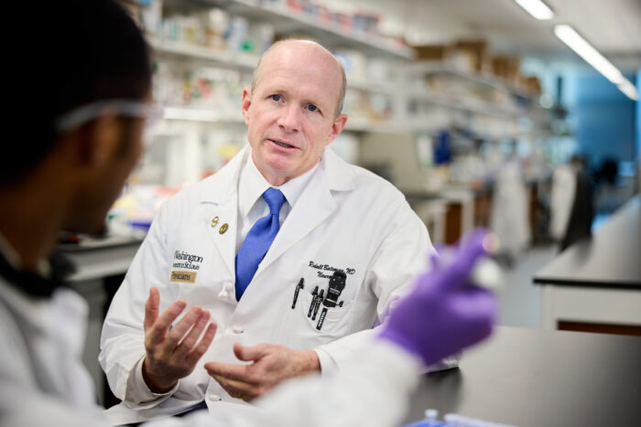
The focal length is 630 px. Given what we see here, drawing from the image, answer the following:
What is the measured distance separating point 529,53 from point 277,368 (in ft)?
44.2

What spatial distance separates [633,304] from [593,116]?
678 inches

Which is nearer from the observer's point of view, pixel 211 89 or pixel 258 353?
pixel 258 353

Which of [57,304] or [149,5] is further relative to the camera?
[149,5]

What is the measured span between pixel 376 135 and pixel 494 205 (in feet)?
8.75

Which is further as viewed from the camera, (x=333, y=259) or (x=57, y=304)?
(x=333, y=259)

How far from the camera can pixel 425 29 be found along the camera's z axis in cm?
1080

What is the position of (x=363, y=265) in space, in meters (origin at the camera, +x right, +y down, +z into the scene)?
(0.11, 0.14, 1.65)

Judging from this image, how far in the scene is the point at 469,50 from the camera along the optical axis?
347 inches

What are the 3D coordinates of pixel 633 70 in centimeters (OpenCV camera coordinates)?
(753, -344, 1530)

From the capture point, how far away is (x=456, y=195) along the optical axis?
23.8 feet

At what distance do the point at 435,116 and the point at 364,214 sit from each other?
6.71 metres

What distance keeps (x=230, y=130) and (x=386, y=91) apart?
2.44 metres

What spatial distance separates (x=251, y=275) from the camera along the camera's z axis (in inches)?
64.1

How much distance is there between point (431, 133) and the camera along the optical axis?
7754 mm

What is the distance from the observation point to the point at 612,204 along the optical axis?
16359mm

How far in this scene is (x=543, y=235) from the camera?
10016mm

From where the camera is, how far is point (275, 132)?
1.73m

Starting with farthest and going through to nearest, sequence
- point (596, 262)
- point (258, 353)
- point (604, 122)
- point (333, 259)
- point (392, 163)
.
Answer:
point (604, 122)
point (392, 163)
point (596, 262)
point (333, 259)
point (258, 353)

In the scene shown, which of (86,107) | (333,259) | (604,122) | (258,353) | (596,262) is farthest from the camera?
(604,122)

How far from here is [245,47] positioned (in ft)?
14.5

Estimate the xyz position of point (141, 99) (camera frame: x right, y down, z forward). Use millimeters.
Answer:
(-224, -143, 795)

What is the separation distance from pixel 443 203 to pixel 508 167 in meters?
1.45
